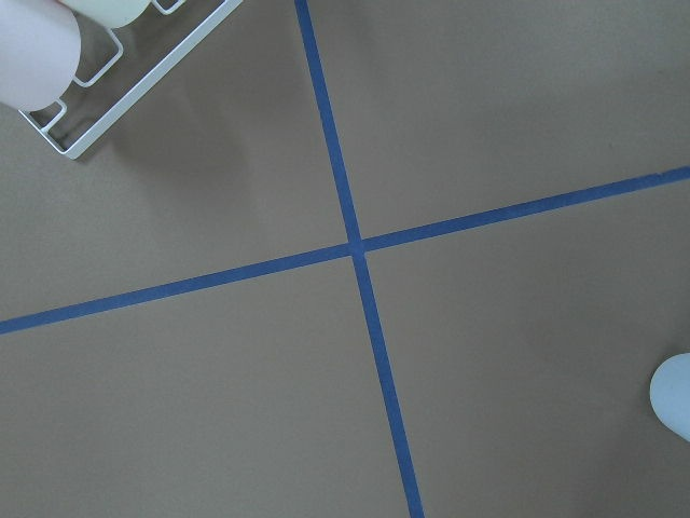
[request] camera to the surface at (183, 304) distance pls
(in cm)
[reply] 38.6 cm
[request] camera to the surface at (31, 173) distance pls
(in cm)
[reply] 40.3 cm
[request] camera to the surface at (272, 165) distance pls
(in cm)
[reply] 39.3 cm
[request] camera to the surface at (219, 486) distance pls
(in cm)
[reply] 37.2 cm
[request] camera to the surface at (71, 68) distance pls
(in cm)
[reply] 31.4 cm
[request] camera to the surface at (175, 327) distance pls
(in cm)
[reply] 38.5 cm
